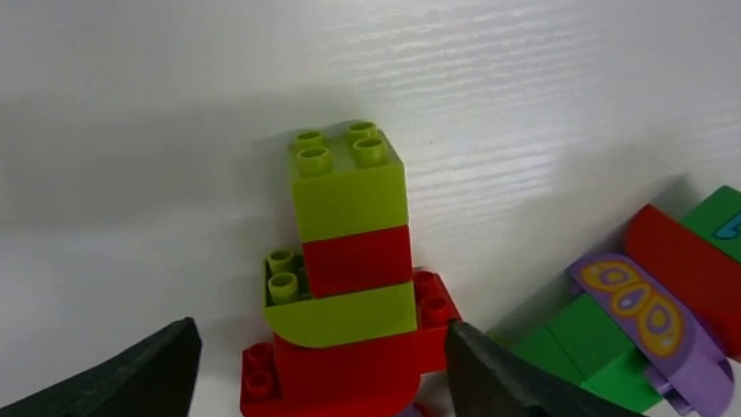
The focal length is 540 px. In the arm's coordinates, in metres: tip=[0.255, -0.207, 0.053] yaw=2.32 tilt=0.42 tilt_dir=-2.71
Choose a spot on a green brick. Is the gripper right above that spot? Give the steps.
Green brick: at (349, 176)
Going straight down, the gripper lands at: (314, 299)
Offset right in the image ≈ 0.011 m
Offset up in the image ≈ 0.039 m
Image right, in the arm's axes = (cos(yaw), sin(yaw)) = (cos(2.32), sin(2.32)) = (-0.681, 0.732)
Image up, in the arm's axes = (-sin(yaw), cos(yaw)) = (-0.732, -0.681)
Move = offset right · image right + offset up · image up = 0.011 · (-0.681, 0.732) + 0.039 · (-0.732, -0.681) = (-0.036, -0.019) m
Goal = tip + move = (0.255, -0.207) + (-0.036, -0.019) = (0.219, -0.226) m
Distance to move = √((-0.036)² + (-0.019)²) = 0.041 m
Lined up (within 0.02 m)? 0.041 ≥ 0.02, so no
